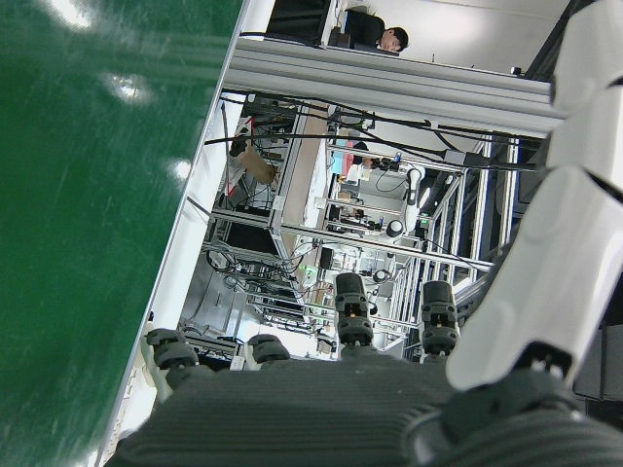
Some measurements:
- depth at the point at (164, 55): 282 millimeters.
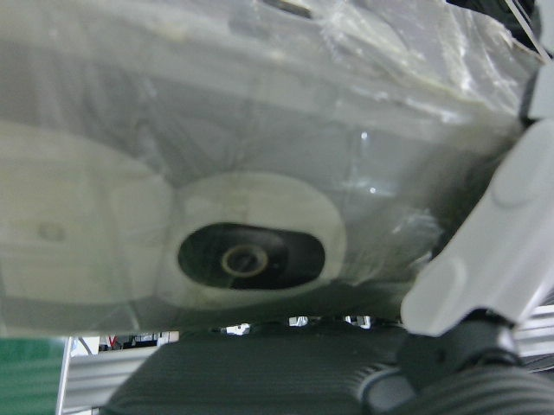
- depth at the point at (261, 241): 116 millimeters.
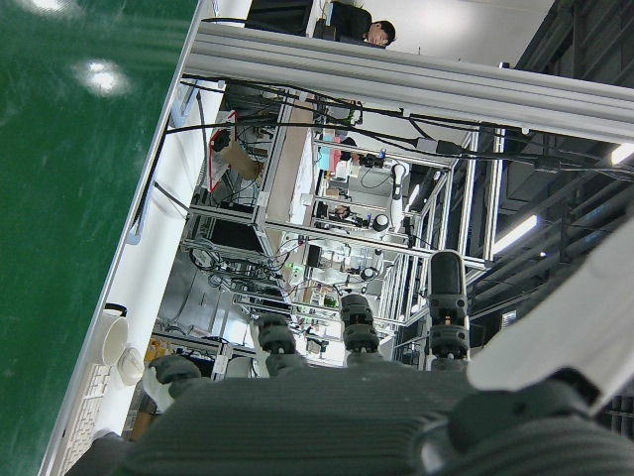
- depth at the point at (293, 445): 73 millimeters.
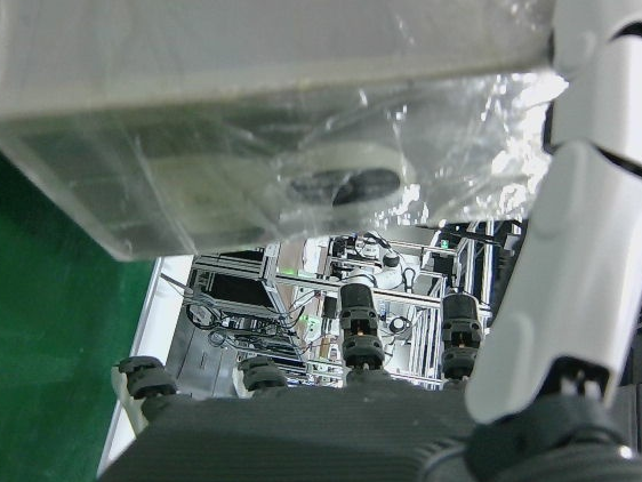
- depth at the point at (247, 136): 123 millimeters.
